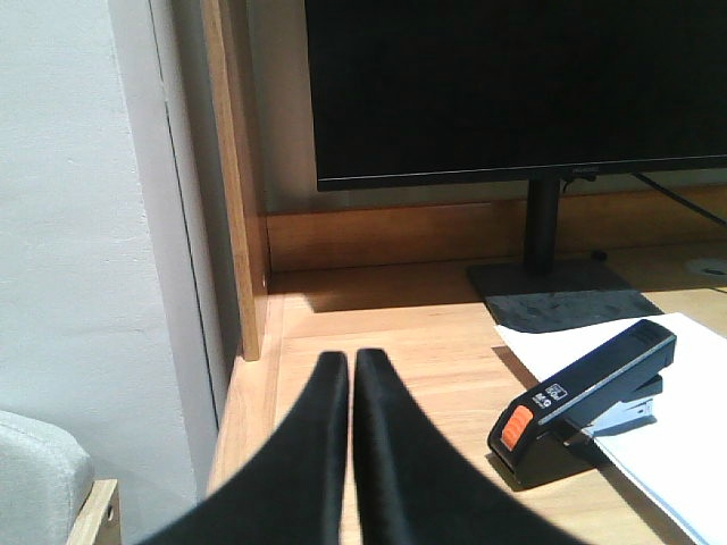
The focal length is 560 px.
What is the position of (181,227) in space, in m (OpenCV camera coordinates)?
(-0.170, -0.021, 0.566)

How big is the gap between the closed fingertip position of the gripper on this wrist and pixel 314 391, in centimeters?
2.4

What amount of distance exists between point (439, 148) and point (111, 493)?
0.399m

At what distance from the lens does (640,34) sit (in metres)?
0.519

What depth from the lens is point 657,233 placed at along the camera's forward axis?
0.768m

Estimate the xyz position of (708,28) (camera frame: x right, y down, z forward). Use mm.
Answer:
(333, -205, 527)

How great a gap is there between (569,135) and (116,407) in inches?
19.29

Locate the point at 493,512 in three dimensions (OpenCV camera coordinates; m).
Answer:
(0.016, 0.030, 0.064)

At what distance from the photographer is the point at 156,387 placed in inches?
20.09

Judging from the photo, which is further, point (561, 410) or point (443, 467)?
point (561, 410)

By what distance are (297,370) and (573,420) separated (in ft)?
0.817

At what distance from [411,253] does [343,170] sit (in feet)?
0.721

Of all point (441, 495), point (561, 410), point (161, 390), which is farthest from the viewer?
point (161, 390)

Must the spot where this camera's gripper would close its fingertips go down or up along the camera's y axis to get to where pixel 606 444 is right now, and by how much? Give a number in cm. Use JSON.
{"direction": "down", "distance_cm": 10.3}

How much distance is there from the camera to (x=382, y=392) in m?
0.096

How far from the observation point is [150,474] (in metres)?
0.544

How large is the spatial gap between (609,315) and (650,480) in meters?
0.256

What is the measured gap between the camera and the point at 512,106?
52.5cm

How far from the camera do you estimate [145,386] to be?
0.509 m

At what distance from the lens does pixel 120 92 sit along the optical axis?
1.416ft

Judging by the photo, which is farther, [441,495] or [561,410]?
[561,410]

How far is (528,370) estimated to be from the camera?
0.501 metres

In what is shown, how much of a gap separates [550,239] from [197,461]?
0.471m

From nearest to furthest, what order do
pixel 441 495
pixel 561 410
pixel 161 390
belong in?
1. pixel 441 495
2. pixel 561 410
3. pixel 161 390

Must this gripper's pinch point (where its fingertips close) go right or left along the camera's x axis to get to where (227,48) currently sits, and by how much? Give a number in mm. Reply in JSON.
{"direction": "left", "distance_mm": 99}

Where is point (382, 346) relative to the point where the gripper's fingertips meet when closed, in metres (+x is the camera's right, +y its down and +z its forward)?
(0.030, 0.066, 0.425)

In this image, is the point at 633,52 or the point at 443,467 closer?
the point at 443,467
